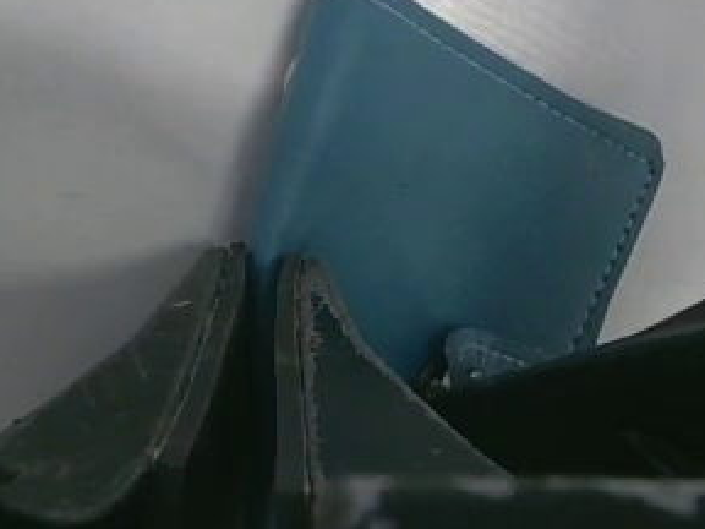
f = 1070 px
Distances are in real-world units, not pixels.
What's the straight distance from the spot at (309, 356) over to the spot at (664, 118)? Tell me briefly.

roughly 0.127 metres

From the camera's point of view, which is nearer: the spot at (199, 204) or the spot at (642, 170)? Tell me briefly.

The spot at (199, 204), it seems.

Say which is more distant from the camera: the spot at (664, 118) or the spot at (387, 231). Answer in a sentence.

It would be the spot at (664, 118).

